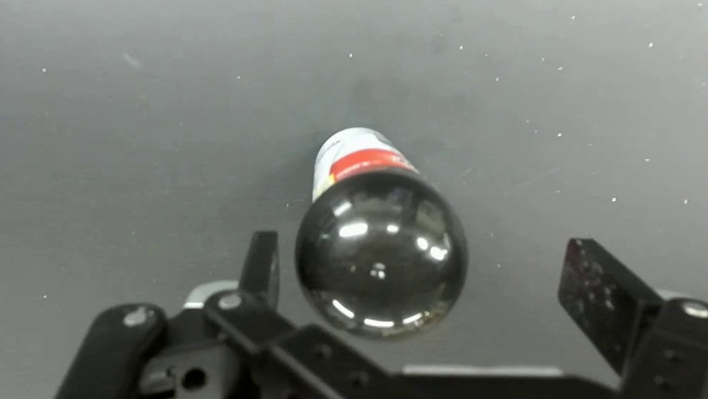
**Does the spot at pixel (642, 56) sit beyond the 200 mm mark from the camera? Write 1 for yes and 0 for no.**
1

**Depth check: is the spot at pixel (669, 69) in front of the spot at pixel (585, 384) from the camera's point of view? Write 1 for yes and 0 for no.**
0

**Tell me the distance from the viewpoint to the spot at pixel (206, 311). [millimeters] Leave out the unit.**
109

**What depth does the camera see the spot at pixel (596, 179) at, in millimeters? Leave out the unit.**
342

